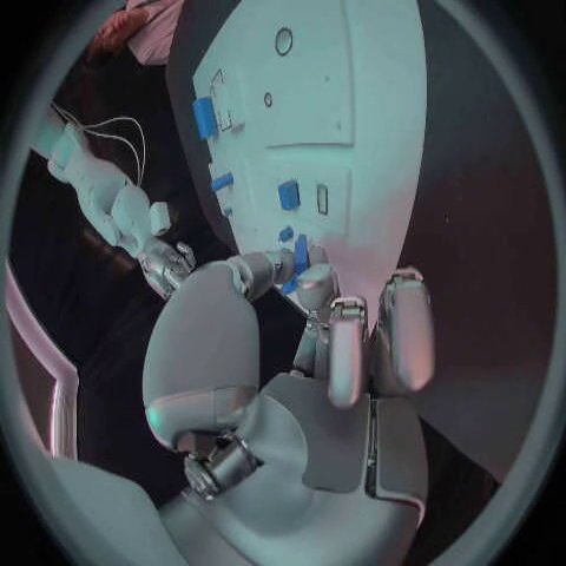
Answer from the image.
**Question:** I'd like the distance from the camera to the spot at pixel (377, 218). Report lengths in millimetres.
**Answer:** 114 millimetres

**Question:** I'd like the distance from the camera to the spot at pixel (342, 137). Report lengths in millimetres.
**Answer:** 98 millimetres

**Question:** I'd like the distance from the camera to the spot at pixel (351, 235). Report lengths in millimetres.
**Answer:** 144 millimetres

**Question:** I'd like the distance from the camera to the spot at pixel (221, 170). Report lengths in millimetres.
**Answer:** 269 millimetres

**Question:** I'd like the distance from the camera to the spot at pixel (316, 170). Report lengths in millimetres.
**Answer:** 133 millimetres

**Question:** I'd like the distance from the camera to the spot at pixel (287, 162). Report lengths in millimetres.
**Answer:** 154 millimetres

